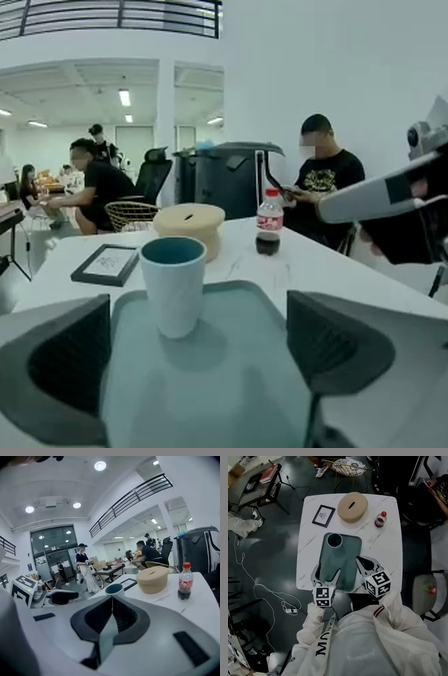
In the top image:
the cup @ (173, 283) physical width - 2.5in
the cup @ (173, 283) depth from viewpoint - 8.1in
